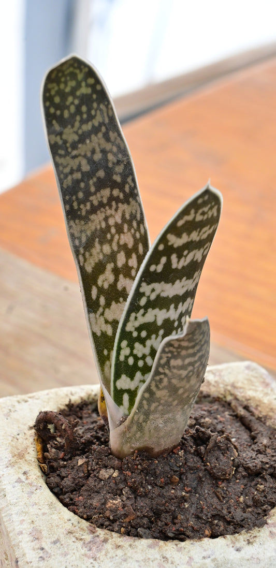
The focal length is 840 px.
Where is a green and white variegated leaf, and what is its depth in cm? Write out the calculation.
Location: (95, 197)
Opposite edges: (74, 56), (109, 390)
Size in the image = sqrt((109 - 74)**2 + (390 - 56)**2) = 336 px
Physical size ~ 9.9 cm
Distance = focal length * physical size / size in the image = 840 * 9.9 / 336 = 24.8 cm
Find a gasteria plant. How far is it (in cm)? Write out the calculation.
Location: (128, 266)
Opposite edges: (74, 56), (173, 445)
Size in the image = sqrt((173 - 74)**2 + (445 - 56)**2) = 401 px
Physical size ~ 11.7 cm
Distance = focal length * physical size / size in the image = 840 * 11.7 / 401 = 24.5 cm
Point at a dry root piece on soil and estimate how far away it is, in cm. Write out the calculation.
Location: (49, 435)
Opposite edges: (45, 410), (66, 454)
Size in the image = sqrt((66 - 45)**2 + (454 - 410)**2) = 49 px
Physical size ~ 1.6 cm
Distance = focal length * physical size / size in the image = 840 * 1.6 / 49 = 27.4 cm
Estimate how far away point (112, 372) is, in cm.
24.8
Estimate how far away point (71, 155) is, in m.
0.244
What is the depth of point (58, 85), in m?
0.240
